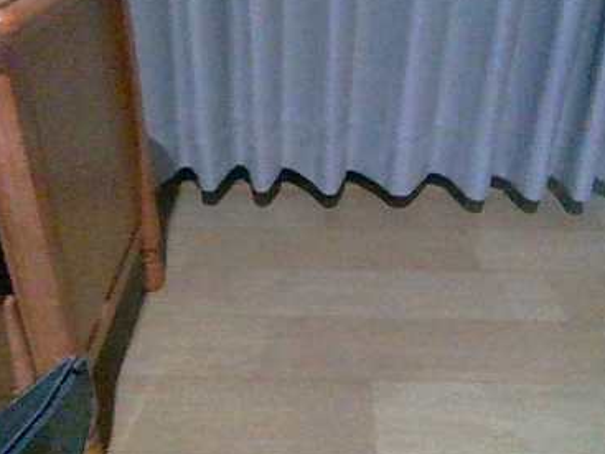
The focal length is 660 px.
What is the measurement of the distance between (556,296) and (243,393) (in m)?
0.51

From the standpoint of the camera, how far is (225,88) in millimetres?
1100

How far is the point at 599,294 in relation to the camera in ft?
3.32

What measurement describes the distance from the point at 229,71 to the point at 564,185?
63.8 centimetres

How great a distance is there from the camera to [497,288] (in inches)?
40.45

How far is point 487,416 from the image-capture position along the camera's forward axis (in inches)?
31.54

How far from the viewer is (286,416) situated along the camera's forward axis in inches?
31.62

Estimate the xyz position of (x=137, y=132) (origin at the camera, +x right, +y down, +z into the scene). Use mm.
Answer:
(-230, -131, 918)

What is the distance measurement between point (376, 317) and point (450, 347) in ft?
0.39

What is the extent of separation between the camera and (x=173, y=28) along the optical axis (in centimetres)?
104.4

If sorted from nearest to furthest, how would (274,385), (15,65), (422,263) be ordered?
(15,65)
(274,385)
(422,263)

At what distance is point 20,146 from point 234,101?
634mm

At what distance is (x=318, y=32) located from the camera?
3.361 ft

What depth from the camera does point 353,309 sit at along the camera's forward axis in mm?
984

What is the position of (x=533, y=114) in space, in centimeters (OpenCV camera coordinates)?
(38.6, -18.7, 109.8)

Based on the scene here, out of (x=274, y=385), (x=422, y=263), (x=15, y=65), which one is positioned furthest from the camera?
(x=422, y=263)

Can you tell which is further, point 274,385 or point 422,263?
point 422,263

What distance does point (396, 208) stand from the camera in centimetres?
123.8

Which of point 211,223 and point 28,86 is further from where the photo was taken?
point 211,223

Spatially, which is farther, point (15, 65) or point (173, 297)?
point (173, 297)

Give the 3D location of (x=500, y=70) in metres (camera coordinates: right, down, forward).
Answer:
(0.311, -0.247, 1.035)

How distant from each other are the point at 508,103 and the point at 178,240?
1.990 ft

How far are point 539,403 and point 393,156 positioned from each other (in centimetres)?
49.1
